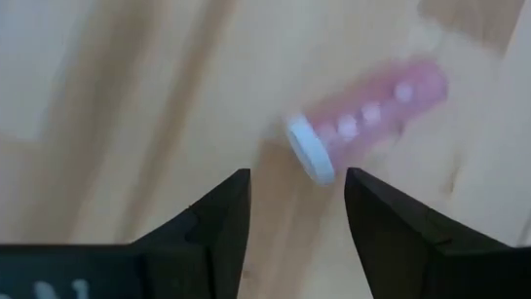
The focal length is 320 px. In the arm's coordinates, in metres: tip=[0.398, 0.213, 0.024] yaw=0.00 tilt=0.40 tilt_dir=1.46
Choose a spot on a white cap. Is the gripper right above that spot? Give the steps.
White cap: pixel (310, 150)
Where the gripper would land: (291, 173)
Error right in the picture: about 0.005 m
Error up in the picture: about 0.010 m
Picture right, in the arm's axes = (cos(yaw), sin(yaw)) = (cos(0.00), sin(0.00)) = (1.000, 0.000)
Picture up, in the arm's axes = (-sin(yaw), cos(yaw)) = (0.000, 1.000)
Move = error right * picture right + error up * picture up = 0.005 * (1.000, 0.000) + 0.010 * (0.000, 1.000) = (0.005, 0.010) m
Target = tip + move = (0.398, 0.213) + (0.005, 0.010) = (0.403, 0.223) m
Length of the move = sqrt(0.005^2 + 0.010^2) = 0.011 m
Lined up (within 0.02 m)? 0.011 < 0.02, so yes
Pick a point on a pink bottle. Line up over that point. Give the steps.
Pink bottle: pixel (360, 116)
Where the gripper would land: (291, 173)
Error right in the picture: about 0.030 m
Error up in the picture: about 0.025 m
Picture right, in the arm's axes = (cos(yaw), sin(yaw)) = (cos(0.00), sin(0.00)) = (1.000, 0.000)
Picture up, in the arm's axes = (-sin(yaw), cos(yaw)) = (0.000, 1.000)
Move = error right * picture right + error up * picture up = 0.030 * (1.000, 0.000) + 0.025 * (0.000, 1.000) = (0.030, 0.025) m
Target = tip + move = (0.398, 0.213) + (0.030, 0.025) = (0.428, 0.238) m
Length of the move = sqrt(0.030^2 + 0.025^2) = 0.039 m
Lined up already (within 0.02 m)? 0.039 >= 0.02, so no
